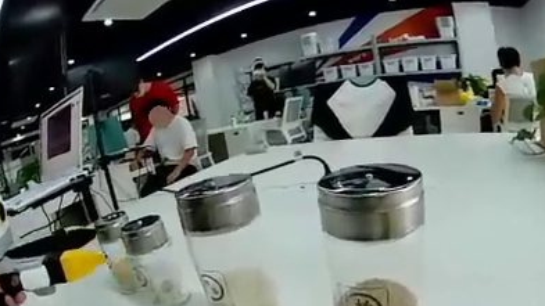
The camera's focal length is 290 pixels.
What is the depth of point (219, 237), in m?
0.168
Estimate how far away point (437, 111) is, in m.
2.621
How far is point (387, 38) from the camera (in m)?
4.541
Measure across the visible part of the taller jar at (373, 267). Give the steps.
Real span ≈ 4.8 cm
Opposite edges: (329, 270), (422, 265)
Span in the image = √((422 - 329)² + (270 - 265)²) = 93 px
